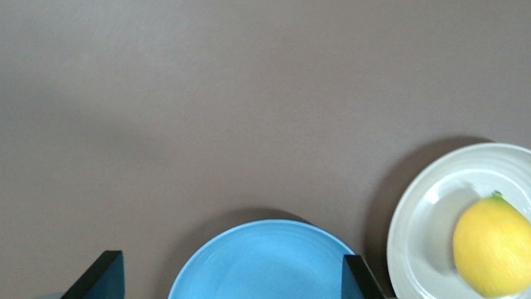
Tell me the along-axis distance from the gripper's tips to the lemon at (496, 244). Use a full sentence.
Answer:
In the gripper's forward direction, the gap from the tips to the lemon at (496, 244) measures 140 mm.
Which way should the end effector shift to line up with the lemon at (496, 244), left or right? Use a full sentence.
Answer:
Horizontally, the lemon at (496, 244) is offset from the gripper to the right.
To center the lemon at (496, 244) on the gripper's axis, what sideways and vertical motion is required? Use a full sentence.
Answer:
Aligning the claw with the lemon at (496, 244) in the gripper's frame takes 209 mm right and 45 mm down.
